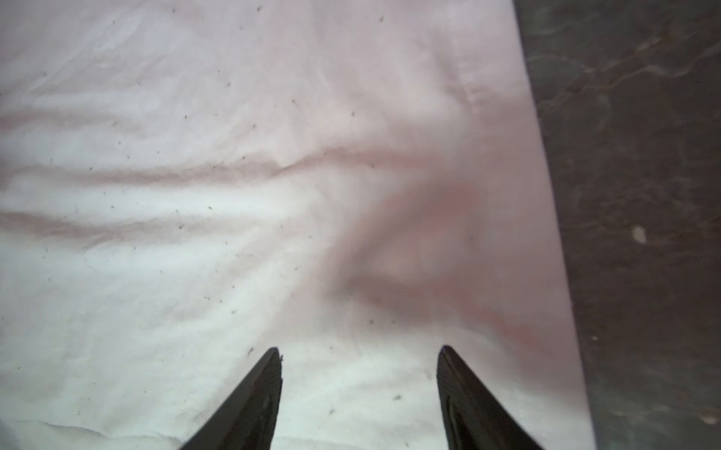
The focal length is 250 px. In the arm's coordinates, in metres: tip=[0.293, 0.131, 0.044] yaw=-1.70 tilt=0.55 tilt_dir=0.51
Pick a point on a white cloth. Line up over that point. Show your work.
White cloth: at (274, 174)
Spot straight below the gripper: (375, 326)
Gap right in the picture ≈ -0.054 m
Gap up in the picture ≈ 0.072 m
Picture right, in the arm's axes = (cos(yaw), sin(yaw)) = (cos(-1.70), sin(-1.70)) = (-0.129, -0.992)
Picture up, in the arm's axes = (-sin(yaw), cos(yaw)) = (0.992, -0.129)
Move = gap right × picture right + gap up × picture up = -0.054 × (-0.129, -0.992) + 0.072 × (0.992, -0.129) = (0.078, 0.044) m
Goal = tip + move = (0.293, 0.131) + (0.078, 0.044) = (0.371, 0.175) m
Distance to move = √(0.078² + 0.044²) = 0.090 m
Lined up to begin with (within 0.02 m)? 0.090 ≥ 0.02, so no
